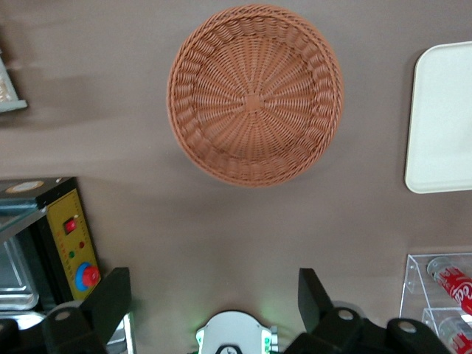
[INFO] viewer distance to the basket at [255, 96] (cm): 51.0
[INFO] TCP lateral offset to the basket at [255, 96] (cm; positive means right): 4.6
[INFO] vertical error from the gripper's centerline to the basket at [255, 96], wrist view (cm; positive means down): -14.3
